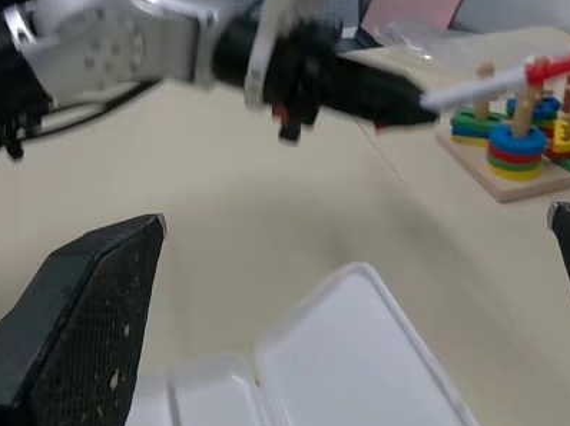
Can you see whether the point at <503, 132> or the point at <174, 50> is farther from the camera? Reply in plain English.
In terms of distance to the camera, between the point at <503, 132> and the point at <174, 50> the larger belongs to the point at <503, 132>.
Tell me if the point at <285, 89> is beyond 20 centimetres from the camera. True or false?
True.
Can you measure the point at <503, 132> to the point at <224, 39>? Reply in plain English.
The point at <503, 132> and the point at <224, 39> sit about 27.9 centimetres from each other.
